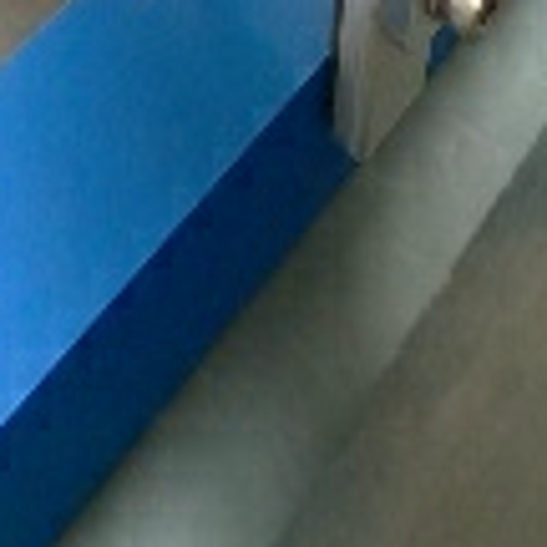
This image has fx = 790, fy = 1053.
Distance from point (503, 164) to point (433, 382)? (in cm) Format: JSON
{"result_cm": 5.4}

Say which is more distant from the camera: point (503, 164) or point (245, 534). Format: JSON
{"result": "point (503, 164)"}

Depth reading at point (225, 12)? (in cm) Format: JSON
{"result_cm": 12.8}

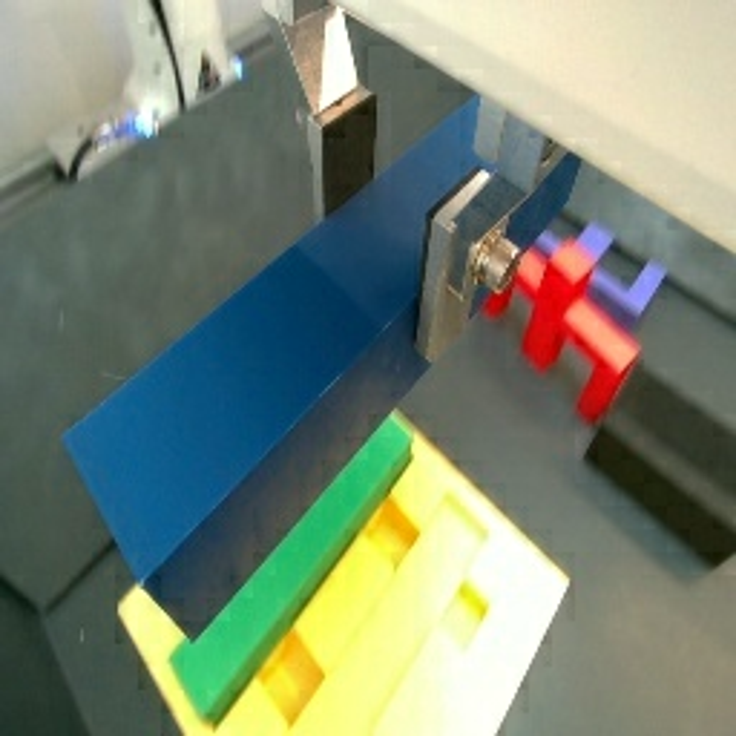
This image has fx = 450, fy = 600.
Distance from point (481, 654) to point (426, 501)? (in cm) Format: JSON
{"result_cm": 8.9}

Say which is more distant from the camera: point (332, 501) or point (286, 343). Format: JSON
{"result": "point (332, 501)"}

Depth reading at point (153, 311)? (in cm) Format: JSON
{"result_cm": 40.5}

